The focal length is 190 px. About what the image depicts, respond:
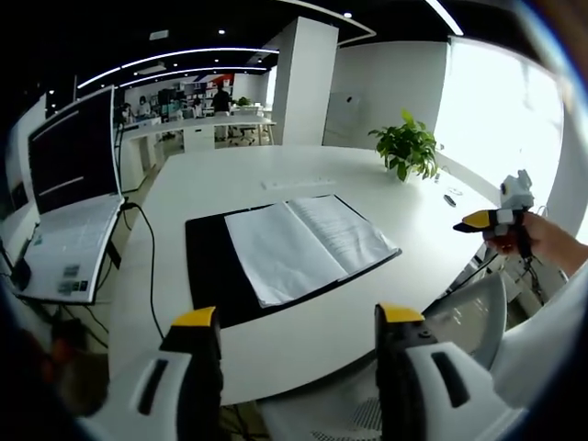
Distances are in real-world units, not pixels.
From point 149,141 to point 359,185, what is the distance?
3299 mm

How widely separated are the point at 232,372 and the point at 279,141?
3144mm

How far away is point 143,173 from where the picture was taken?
2.389 m

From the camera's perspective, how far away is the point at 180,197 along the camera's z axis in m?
0.560

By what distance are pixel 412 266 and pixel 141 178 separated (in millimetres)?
3130

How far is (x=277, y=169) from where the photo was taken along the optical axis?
83.1 centimetres

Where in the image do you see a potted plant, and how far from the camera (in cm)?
(406, 148), 79.8 cm

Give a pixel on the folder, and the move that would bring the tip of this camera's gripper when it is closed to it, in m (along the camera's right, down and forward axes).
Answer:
(294, 243), offset (-0.008, -0.006, 0.324)

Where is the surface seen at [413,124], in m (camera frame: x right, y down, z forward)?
(0.627, -0.512, 0.804)

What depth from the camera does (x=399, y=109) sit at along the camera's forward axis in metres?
2.230

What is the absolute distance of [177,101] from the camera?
155.53 inches

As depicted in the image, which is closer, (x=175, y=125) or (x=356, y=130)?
(x=175, y=125)

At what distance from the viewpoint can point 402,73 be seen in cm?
193.1

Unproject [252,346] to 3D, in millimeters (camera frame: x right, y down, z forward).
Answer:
(-67, 192, 242)

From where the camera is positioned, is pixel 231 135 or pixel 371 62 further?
pixel 231 135

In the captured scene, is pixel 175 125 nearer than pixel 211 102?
Yes

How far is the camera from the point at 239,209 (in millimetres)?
537

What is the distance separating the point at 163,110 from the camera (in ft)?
12.738

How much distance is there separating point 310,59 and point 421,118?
1840 mm
